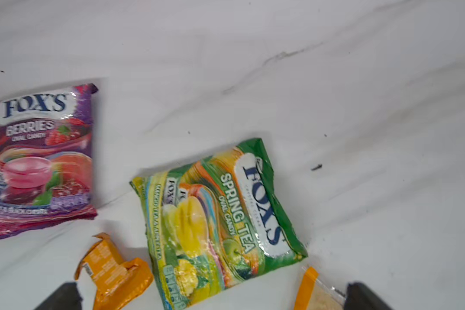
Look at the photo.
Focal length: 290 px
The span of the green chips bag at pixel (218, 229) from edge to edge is 14 centimeters.
